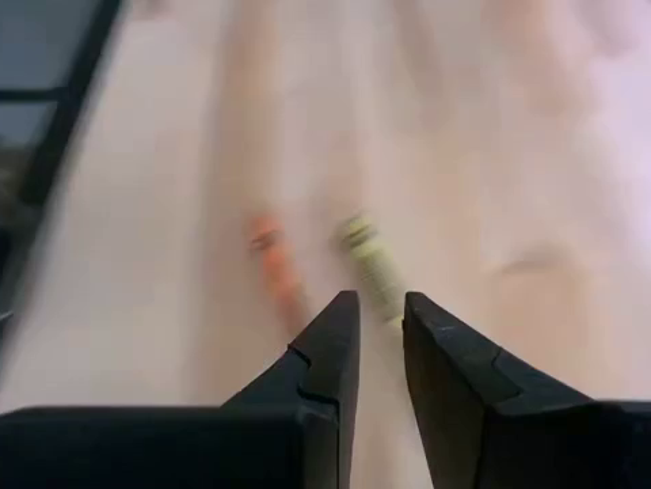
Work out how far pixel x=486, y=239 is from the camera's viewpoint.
Close to 7.4 inches.

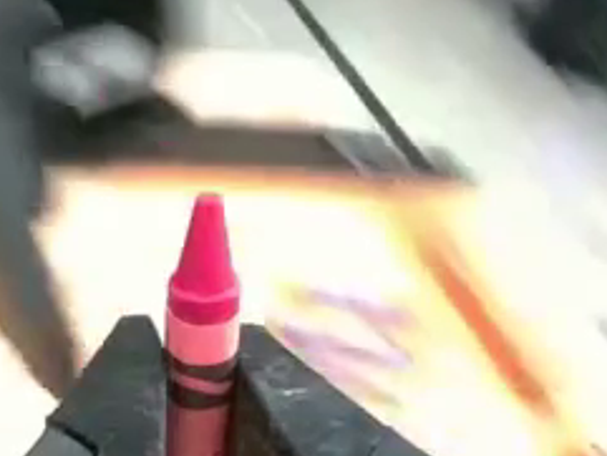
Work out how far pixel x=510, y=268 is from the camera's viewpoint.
Close to 21.4 inches.

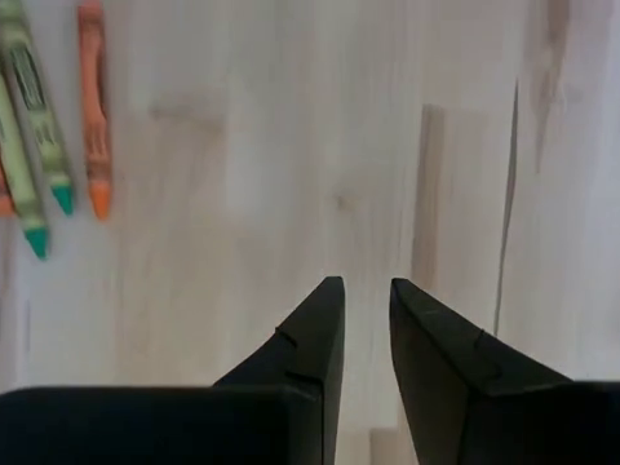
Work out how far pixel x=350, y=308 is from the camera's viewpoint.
Close to 7.7 inches.

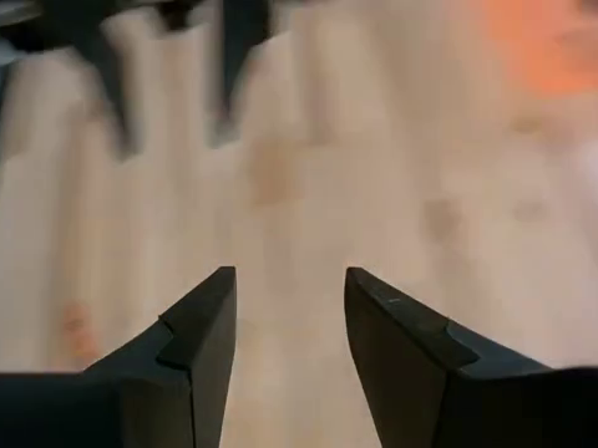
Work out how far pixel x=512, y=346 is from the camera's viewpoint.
Close to 11.0 inches.

